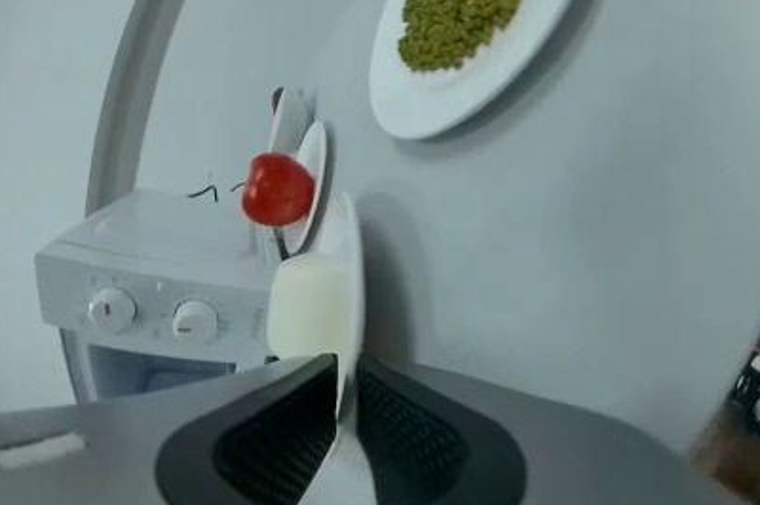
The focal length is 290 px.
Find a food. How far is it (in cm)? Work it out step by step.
Location: (276, 196)
Endpoints: (270, 224), (287, 156)
Apparent size = √((287 − 270)² + (224 − 156)²) = 70 px
Physical size ≈ 7.3 cm
Depth = focal length × physical size / apparent size = 290 × 7.3 / 70 = 30.2 cm
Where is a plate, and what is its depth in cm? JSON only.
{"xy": [310, 156], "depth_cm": 33.1}
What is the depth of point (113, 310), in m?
0.201
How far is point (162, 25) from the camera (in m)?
1.015
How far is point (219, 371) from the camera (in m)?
0.582
